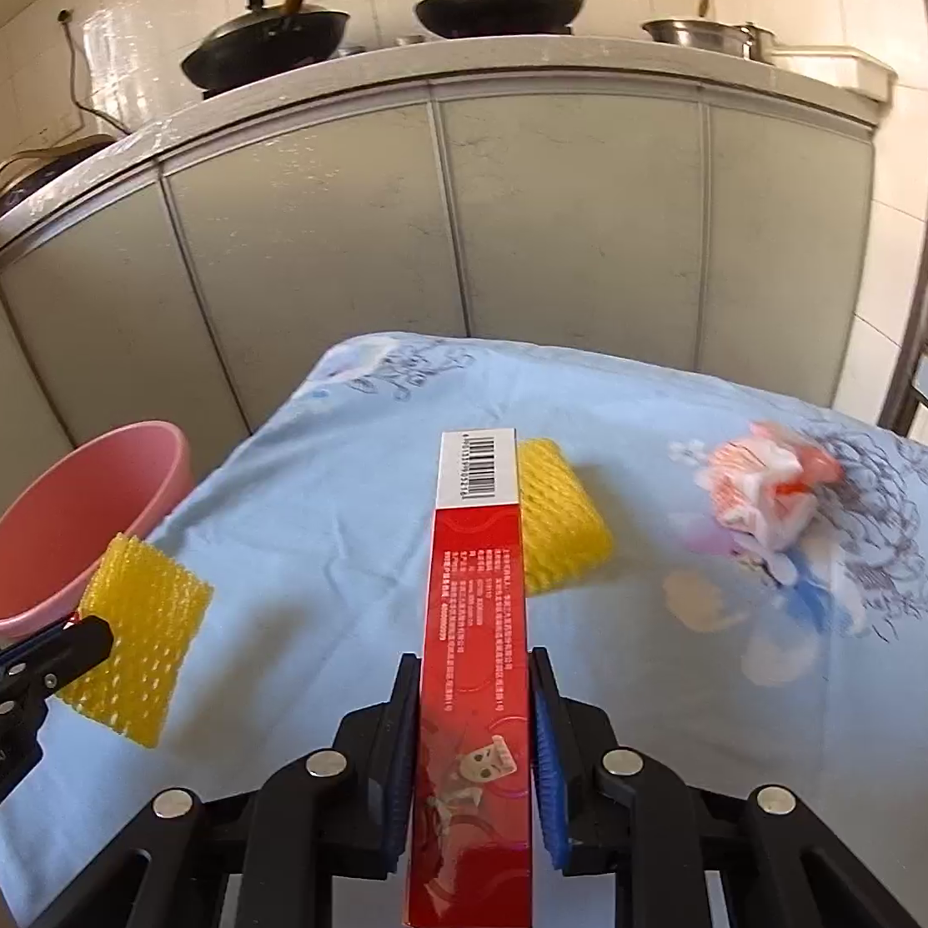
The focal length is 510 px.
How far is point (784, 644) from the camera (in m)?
0.184
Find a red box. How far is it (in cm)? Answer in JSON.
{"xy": [468, 885], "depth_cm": 7.8}
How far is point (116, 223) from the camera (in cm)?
53.3
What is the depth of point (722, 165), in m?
0.573
